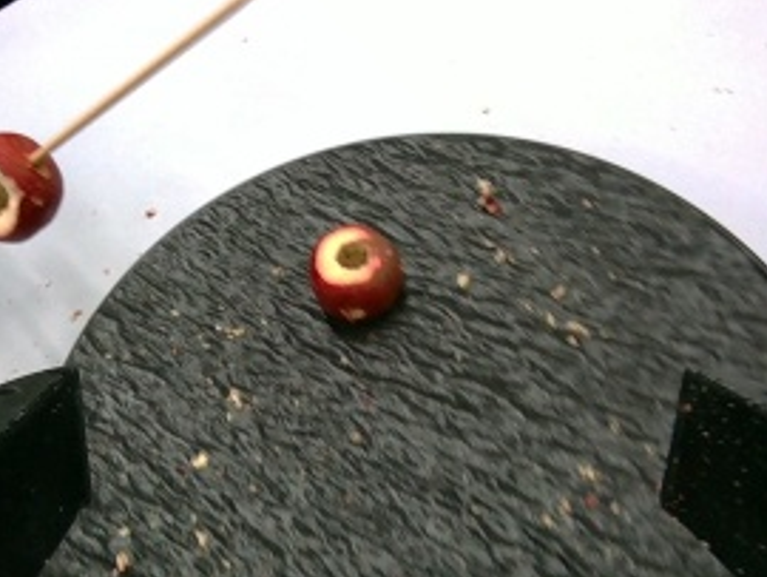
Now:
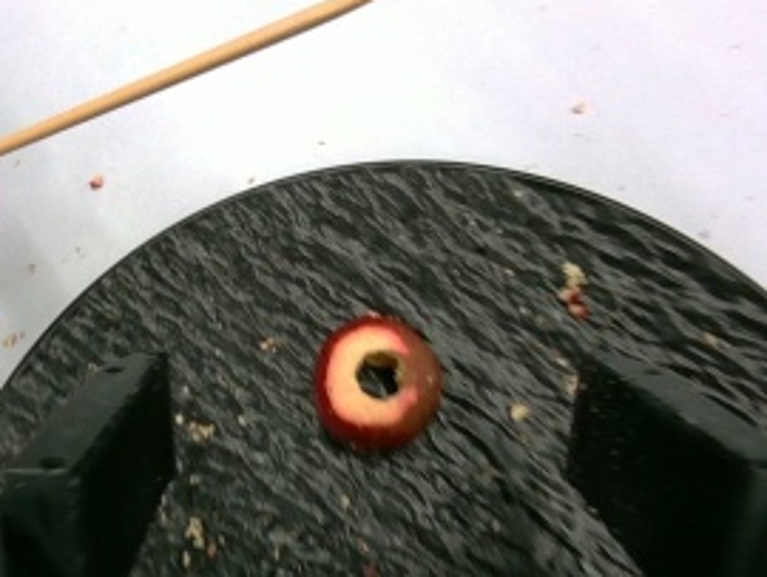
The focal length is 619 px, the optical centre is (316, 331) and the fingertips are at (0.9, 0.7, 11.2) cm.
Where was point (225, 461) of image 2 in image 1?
[252, 352]
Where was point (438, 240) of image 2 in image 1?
[389, 186]
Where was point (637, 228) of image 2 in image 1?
[524, 149]
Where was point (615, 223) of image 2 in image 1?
[507, 149]
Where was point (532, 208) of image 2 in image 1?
[449, 153]
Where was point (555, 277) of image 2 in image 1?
[473, 192]
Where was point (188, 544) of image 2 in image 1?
[229, 407]
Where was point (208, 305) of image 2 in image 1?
[227, 256]
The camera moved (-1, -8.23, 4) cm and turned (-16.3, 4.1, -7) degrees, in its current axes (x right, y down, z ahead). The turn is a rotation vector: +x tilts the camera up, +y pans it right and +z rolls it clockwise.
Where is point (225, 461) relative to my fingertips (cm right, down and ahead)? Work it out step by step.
In image 1: (252, 352)
Lens distortion: small
Corrected for the turn = (252, 352) rotated by (16.3, -4.1, 7) degrees = (213, 161)
Disparity in y = 161 − 461 = -300 px
Pixels from centre = 161 − 331 = -170 px
Depth = (focal length × move down − pixels from centre × move ahead) / disparity = (619 × (-8.23) − (-170) × 4) / (-300) = (-5094.37 − (-680)) / (-300) = -4414.37 / (-300) = 14.7 cm
Right of the camera = (x − centre x) × depth / focal length = (225 − 316) × 14.7 / 619 = -2.2 cm
Down from the camera = (y − centre y) × depth / focal length = (461 − 331) × 14.7 / 619 = 3.1 cm
Offset = (right, down, depth) − fingertips = (-2.2, 3.1, 14.7) − (0.9, 0.7, 11.2) = (-3.1, 2.4, 3.5) cm
Is that point where the fingertips would close? no
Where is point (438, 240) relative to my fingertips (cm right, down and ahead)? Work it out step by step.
In image 1: (389, 186)
Lens distortion: small
Corrected for the turn = (389, 186) rotated by (16.3, -4.1, 7) degrees = (381, -8)
Disparity in y = -8 − 240 = -248 px
Pixels from centre = -8 − 331 = -339 px
Depth = (focal length × move down − pixels from centre × move ahead) / disparity = (619 × (-8.23) − (-339) × 4) / (-248) = (-5094.37 − (-1356)) / (-248) = -3738.37 / (-248) = 15.1 cm
Right of the camera = (x − centre x) × depth / focal length = (438 − 316) × 15.1 / 619 = 3.0 cm
Down from the camera = (y − centre y) × depth / focal length = (240 − 331) × 15.1 / 619 = -2.2 cm
Offset = (right, down, depth) − fingertips = (3.0, -2.2, 15.1) − (0.9, 0.7, 11.2) = (2.1, -2.9, 3.9) cm
Is that point where the fingertips would close? no
